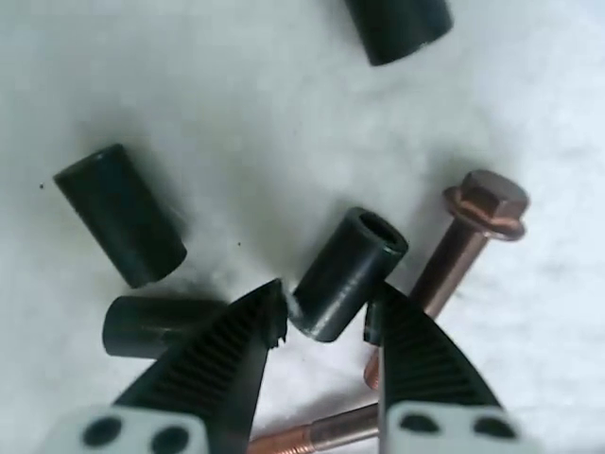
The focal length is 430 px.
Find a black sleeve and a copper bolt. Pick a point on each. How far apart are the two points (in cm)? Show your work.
Black sleeve: pixel (347, 272), depth: about 12.0 cm
Copper bolt: pixel (465, 241), depth: about 11.6 cm
Gap across the image: about 3.3 cm
Depth gap = 12.0 - 11.6 = 0.4 cm
Total distance = sqrt(gap across the image^2 + depth gap^2) = sqrt(3.3^2 + 0.4^2) = 3.3 cm
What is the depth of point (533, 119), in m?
0.108
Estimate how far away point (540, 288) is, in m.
0.129
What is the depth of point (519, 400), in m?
0.150
